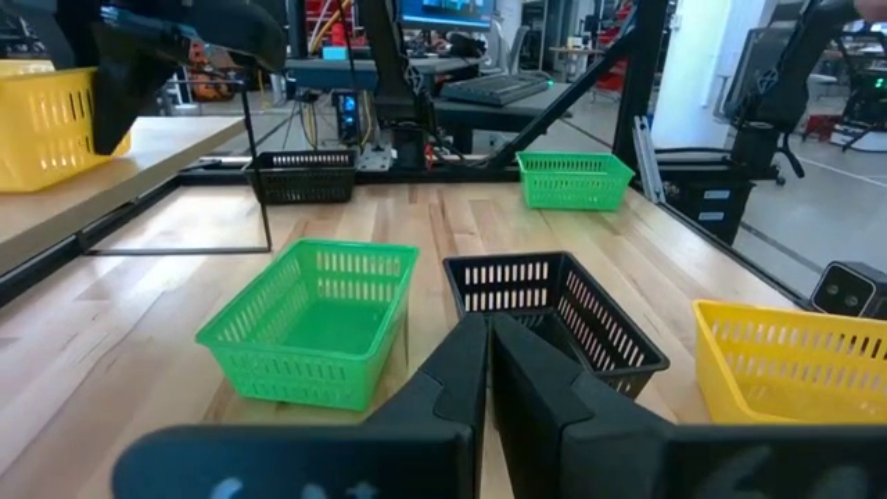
direction to move the green basket at (x=300, y=334) to reach the dark perforated bin at (x=537, y=286), left or right: right
If the yellow basket at (x=790, y=365) were picked up and set down at the dark perforated bin at (x=537, y=286), it would have traveled across the image to the left.
Along the image's vertical axis, the dark perforated bin at (x=537, y=286) is displaced from the yellow basket at (x=790, y=365) in this direction: up.
